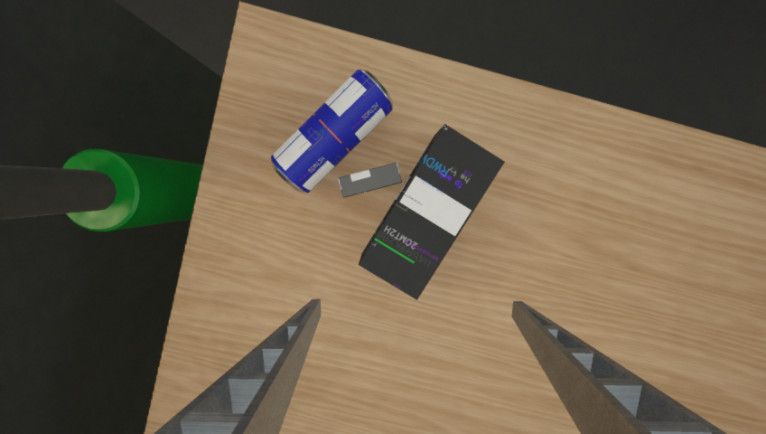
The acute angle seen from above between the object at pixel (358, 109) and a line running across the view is 44 degrees.
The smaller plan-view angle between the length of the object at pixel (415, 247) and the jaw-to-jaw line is 59 degrees.
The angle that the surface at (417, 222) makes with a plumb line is 90 degrees.
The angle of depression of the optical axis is 86 degrees.
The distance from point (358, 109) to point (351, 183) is 3.0 inches.
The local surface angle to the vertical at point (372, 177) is 90 degrees.
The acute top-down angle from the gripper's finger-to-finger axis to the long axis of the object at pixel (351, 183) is 15 degrees.
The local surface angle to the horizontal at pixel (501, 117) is 0 degrees.
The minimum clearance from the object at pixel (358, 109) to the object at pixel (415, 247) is 2.1 inches.
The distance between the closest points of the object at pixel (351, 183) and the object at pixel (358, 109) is 0.4 inches.
